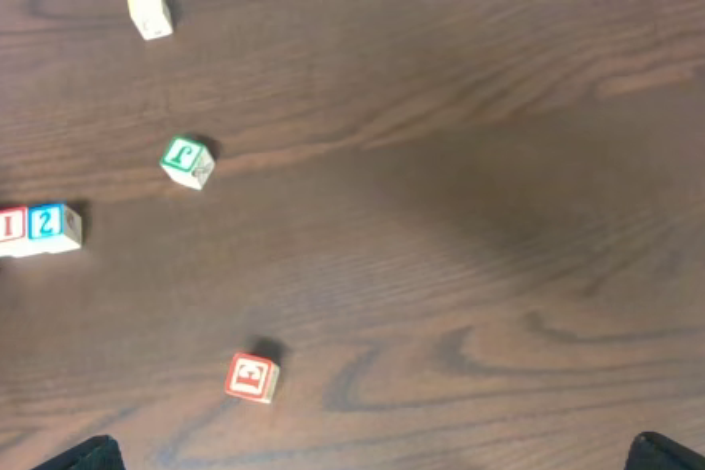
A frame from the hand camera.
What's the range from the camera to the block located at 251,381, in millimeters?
~386 millimeters
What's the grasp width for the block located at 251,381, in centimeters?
~3.4 centimeters
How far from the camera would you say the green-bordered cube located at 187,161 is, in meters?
~0.437 meters
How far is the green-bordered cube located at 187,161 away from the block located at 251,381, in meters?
~0.195 meters
